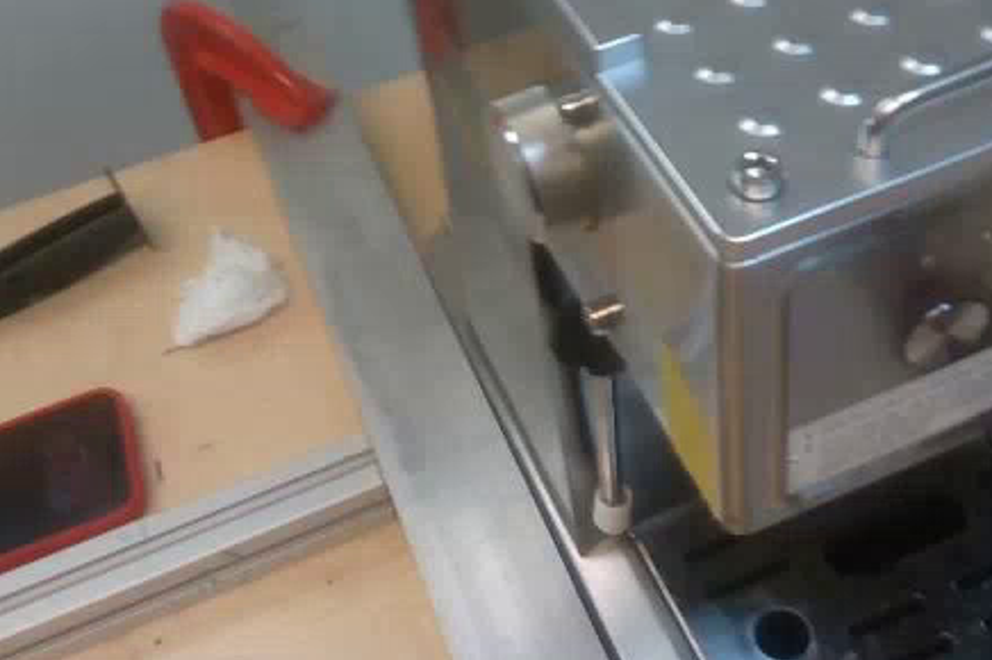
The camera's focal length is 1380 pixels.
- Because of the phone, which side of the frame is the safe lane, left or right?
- right
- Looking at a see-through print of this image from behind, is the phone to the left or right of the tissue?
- right
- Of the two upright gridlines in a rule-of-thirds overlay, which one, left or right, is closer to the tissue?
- left
